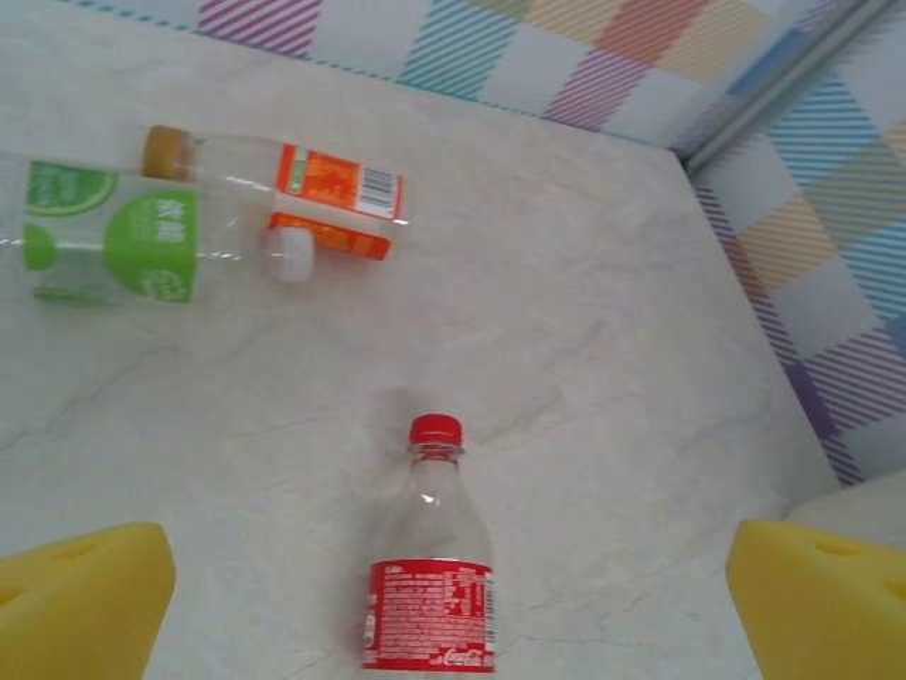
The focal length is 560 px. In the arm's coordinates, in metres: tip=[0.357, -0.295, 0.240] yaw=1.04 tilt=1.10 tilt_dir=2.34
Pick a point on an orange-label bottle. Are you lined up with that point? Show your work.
Orange-label bottle: pixel (305, 182)
Going straight down, the gripper lands at: (224, 647)
Offset right in the picture ≈ -0.014 m, ignoring height (the point only appears right of the landing spot because of the viewpoint)
Offset up in the picture ≈ 0.238 m
Picture right, in the arm's axes = (cos(yaw), sin(yaw)) = (cos(1.04), sin(1.04)) = (0.506, 0.862)
Picture up, in the arm's axes = (-sin(yaw), cos(yaw)) = (-0.862, 0.506)
Move = offset right × picture right + offset up × picture up = -0.014 × (0.506, 0.862) + 0.238 × (-0.862, 0.506) = (-0.212, 0.108) m
New position = tip + move = (0.357, -0.295) + (-0.212, 0.108) = (0.145, -0.187) m
Distance to move = √((-0.212)² + 0.108²) = 0.238 m
Lined up (within 0.02 m)? 0.238 ≥ 0.02, so no
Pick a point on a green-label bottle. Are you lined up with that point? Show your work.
Green-label bottle: pixel (128, 244)
Going straight down, the gripper lands at: (224, 647)
Offset right in the picture ≈ -0.088 m
Offset up in the picture ≈ 0.163 m
Picture right, in the arm's axes = (cos(yaw), sin(yaw)) = (cos(1.04), sin(1.04)) = (0.506, 0.862)
Picture up, in the arm's axes = (-sin(yaw), cos(yaw)) = (-0.862, 0.506)
Move = offset right × picture right + offset up × picture up = -0.088 × (0.506, 0.862) + 0.163 × (-0.862, 0.506) = (-0.185, 0.007) m
New position = tip + move = (0.357, -0.295) + (-0.185, 0.007) = (0.172, -0.288) m
Distance to move = √((-0.185)² + 0.007²) = 0.185 m
Lined up (within 0.02 m)? 0.185 ≥ 0.02, so no
